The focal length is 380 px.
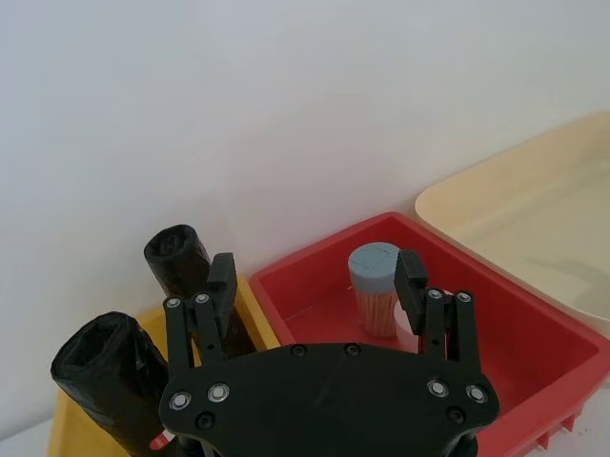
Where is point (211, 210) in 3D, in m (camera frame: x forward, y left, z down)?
(0.350, 0.087, -0.017)

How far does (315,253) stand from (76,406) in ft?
0.82

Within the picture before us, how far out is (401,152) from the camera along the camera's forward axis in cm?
41.7

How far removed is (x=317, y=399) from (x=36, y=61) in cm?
29.6

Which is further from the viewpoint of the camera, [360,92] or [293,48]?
[360,92]

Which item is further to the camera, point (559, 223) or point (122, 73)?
point (559, 223)

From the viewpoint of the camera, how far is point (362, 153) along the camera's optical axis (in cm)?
39.7

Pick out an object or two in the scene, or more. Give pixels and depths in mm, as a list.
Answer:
- garbage bag (100, 376): 189 mm

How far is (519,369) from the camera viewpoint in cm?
30.1

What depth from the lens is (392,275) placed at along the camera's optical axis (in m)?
0.32

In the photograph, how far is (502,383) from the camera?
302 millimetres

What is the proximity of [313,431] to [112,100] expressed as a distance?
0.936 ft

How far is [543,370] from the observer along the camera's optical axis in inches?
11.05

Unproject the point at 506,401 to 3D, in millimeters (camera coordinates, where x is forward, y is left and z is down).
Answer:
(290, -158, 135)

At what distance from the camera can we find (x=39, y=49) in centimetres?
25.8

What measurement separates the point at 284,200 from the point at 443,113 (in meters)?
0.21

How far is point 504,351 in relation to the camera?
31.4 cm
